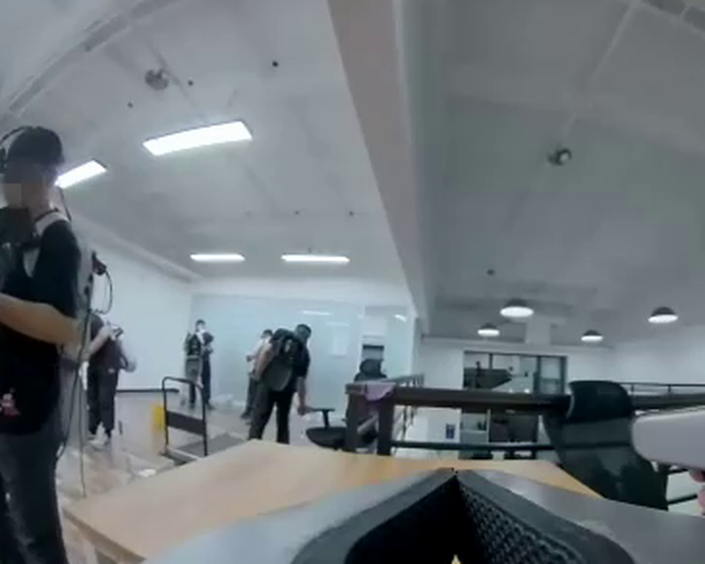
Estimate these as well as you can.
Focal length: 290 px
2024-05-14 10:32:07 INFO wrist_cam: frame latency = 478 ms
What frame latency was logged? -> It was 478 ms.
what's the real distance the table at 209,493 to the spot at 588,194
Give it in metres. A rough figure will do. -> 4.2 m.
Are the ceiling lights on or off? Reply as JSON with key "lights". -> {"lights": "on"}
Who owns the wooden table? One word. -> Unknown
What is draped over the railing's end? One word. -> Cloth
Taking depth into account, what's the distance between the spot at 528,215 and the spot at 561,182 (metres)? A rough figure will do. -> 0.7 m.
